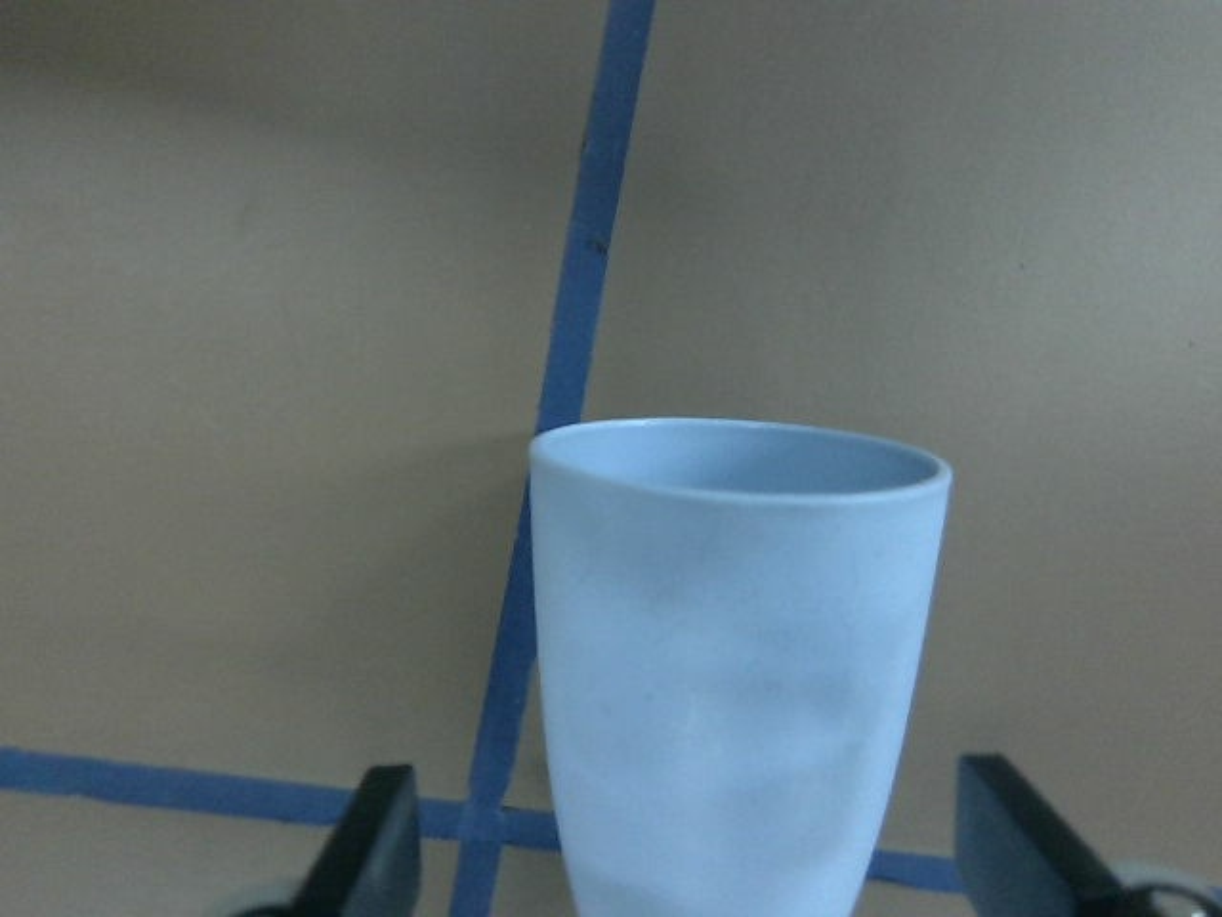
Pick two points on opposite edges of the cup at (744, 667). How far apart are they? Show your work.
Physical span ≈ 7.4 cm
Endpoints: (541, 667), (917, 667)
Span in the image = 917 - 541 = 376 px
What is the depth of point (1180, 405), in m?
0.23
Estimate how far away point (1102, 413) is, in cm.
23.0
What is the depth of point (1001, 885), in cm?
12.8
